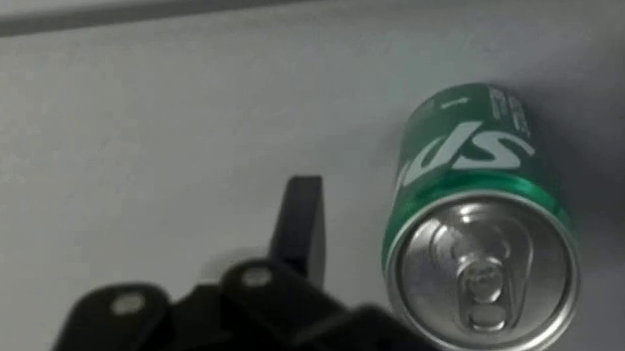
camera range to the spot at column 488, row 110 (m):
0.245
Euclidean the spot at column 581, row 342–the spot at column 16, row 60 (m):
0.267
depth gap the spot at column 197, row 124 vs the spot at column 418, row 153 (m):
0.075
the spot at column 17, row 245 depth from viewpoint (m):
0.345
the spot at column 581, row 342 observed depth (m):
0.314
